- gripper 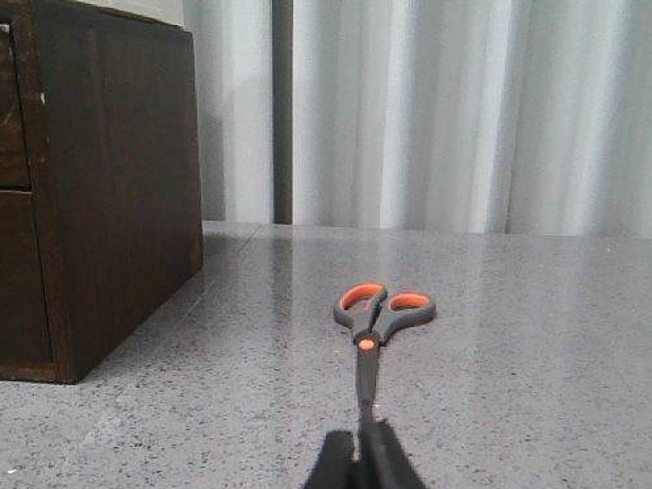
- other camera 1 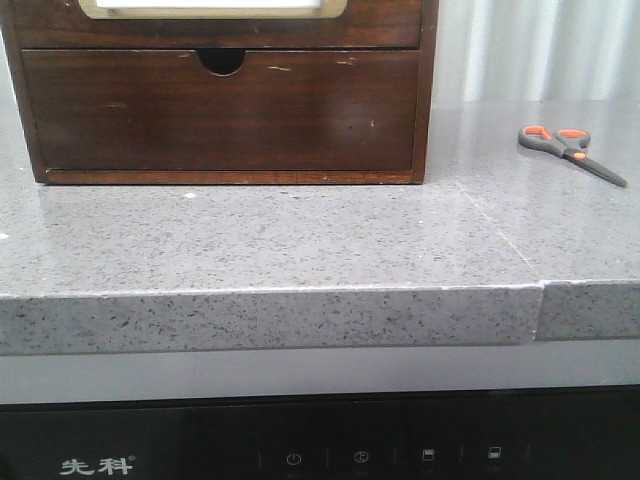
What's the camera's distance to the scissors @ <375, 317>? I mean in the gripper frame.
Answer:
Approx. 49.3 cm.
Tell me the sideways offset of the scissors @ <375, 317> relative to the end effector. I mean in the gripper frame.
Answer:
Right by 1.3 cm.
